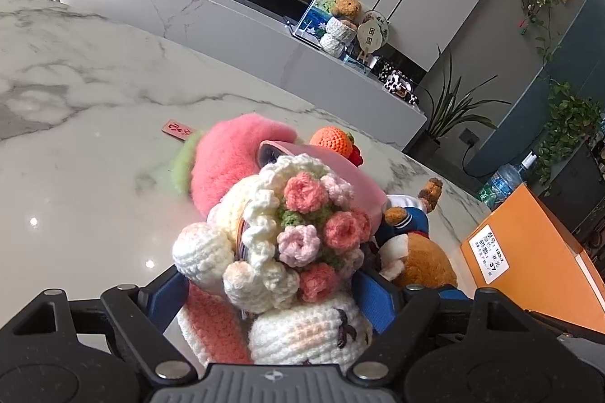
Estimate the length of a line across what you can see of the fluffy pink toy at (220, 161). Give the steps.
Actual size ≈ 6.3 cm
Opposite edges: (190, 188), (270, 119)
Apparent size = √((270 − 190)² + (188 − 119)²) = 106 px
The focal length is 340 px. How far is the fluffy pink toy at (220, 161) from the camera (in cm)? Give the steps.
Distance = focal length × actual size / apparent size = 340 × 6.3 / 106 = 20.2 cm
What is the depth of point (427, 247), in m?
0.202
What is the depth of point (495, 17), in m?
1.486
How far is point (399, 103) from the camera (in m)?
1.558
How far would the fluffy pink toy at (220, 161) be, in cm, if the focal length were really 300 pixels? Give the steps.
Distance = focal length × actual size / apparent size = 300 × 6.3 / 106 = 17.8 cm
